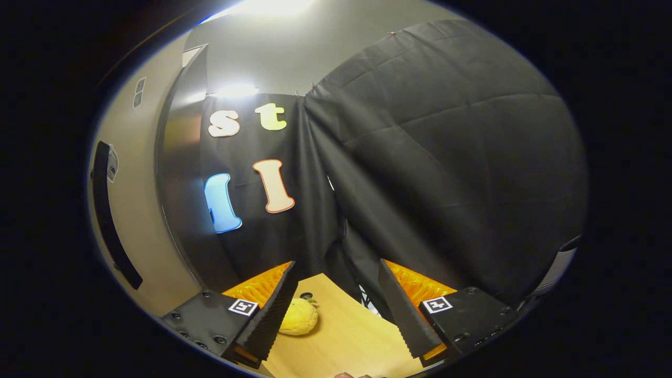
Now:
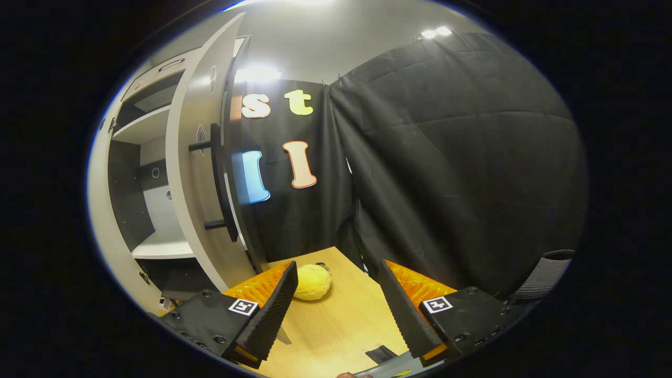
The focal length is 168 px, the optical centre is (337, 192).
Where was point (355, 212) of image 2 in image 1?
[343, 233]
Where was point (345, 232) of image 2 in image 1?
[334, 256]
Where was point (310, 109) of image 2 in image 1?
[283, 123]
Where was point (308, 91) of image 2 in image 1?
[281, 103]
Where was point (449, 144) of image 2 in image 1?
[441, 143]
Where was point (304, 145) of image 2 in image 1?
[278, 163]
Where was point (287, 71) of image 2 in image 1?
[265, 88]
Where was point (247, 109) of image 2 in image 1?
[214, 127]
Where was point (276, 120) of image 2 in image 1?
[246, 138]
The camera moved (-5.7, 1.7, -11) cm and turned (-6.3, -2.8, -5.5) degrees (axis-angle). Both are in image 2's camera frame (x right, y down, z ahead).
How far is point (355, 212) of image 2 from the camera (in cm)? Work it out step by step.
Match in image 1: (343, 233)
Lens distortion: small
With the camera's turn undone = (343, 233) rotated by (6.3, 2.8, 5.5) degrees = (348, 215)
Shift in x = 348 - 355 = -7 px, too small to triangulate
Depth ≈ 104.2 cm
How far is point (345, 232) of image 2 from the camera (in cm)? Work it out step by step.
Match in image 1: (334, 256)
Lens distortion: too large to triangulate
Depth ≈ 104.0 cm
